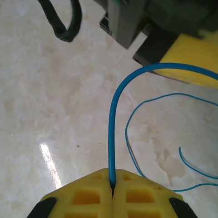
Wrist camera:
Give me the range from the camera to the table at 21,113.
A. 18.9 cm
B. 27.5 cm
B

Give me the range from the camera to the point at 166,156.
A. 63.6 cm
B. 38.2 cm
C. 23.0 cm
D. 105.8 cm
C

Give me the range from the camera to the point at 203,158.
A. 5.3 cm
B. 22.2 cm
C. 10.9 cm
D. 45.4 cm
B

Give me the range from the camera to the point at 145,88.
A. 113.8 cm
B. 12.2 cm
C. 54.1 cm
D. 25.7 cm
D

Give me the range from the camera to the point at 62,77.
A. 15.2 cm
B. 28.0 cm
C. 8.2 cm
B

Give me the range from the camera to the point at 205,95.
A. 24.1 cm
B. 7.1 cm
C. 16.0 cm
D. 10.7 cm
A

